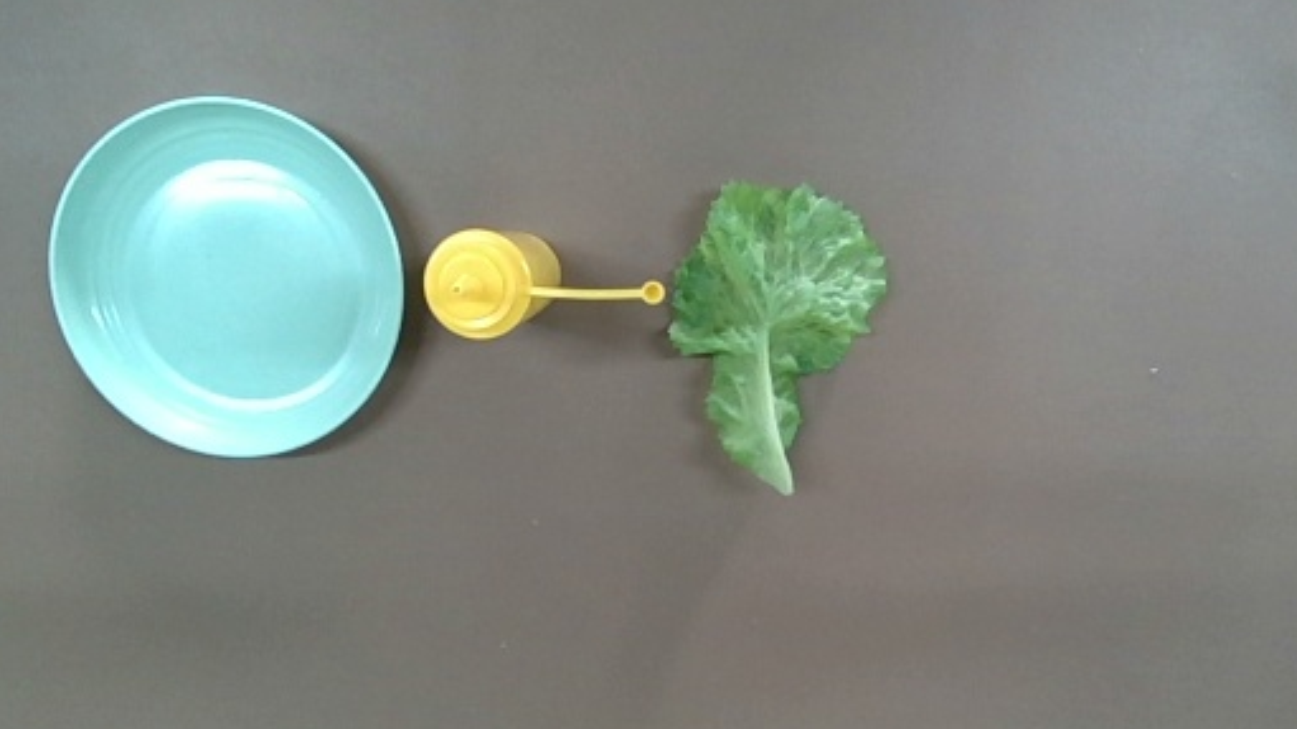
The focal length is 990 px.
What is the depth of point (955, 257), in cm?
56.7
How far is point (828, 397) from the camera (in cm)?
58.4
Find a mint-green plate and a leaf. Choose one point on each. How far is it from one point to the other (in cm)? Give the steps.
Mint-green plate: at (227, 283), depth: about 56.4 cm
Leaf: at (780, 283), depth: about 55.2 cm
Gap in the image plane: about 31.7 cm
Depth gap = 56.4 - 55.2 = 1.2 cm
Straight-line distance = sqrt(gap in the image plane^2 + depth gap^2) = sqrt(31.7^2 + 1.2^2) = 31.7 cm
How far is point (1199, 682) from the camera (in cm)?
61.9
